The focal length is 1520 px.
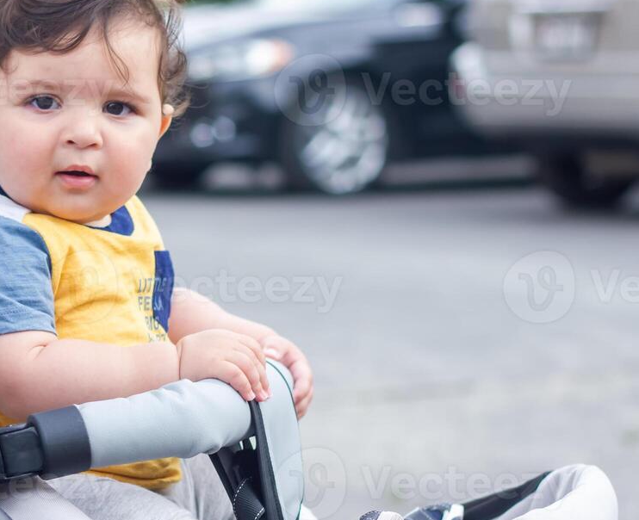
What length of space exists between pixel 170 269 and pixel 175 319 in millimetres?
127

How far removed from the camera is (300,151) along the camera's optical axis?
9.64 m

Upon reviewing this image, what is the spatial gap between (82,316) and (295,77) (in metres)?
7.54

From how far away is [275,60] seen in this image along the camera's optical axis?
9414 mm

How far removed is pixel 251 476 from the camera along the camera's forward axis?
78.7 inches

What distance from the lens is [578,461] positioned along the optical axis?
4354 mm

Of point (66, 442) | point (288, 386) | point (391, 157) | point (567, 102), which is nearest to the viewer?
point (66, 442)

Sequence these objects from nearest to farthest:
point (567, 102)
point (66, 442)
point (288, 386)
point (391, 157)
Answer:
point (66, 442), point (288, 386), point (567, 102), point (391, 157)

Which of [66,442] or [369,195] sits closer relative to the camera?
[66,442]

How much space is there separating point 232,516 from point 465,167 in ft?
34.1

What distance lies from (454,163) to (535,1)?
12.8ft

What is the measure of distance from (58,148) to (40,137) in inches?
1.1

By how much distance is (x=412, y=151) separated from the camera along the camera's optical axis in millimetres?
10083

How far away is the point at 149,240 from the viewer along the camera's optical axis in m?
2.20

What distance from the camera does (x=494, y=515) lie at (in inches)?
82.3

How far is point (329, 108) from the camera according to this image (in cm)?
960

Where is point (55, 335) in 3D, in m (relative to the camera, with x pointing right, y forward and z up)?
(-0.33, 1.87, -0.09)

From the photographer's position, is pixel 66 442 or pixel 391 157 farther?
pixel 391 157

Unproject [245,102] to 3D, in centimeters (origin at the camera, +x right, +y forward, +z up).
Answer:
(-45, 930, 97)

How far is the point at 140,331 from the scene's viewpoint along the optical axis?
2058 mm

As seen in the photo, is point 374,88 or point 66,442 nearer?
point 66,442

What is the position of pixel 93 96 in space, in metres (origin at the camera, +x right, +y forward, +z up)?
(-0.30, 1.99, 0.21)

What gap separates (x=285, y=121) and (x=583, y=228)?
2040 mm
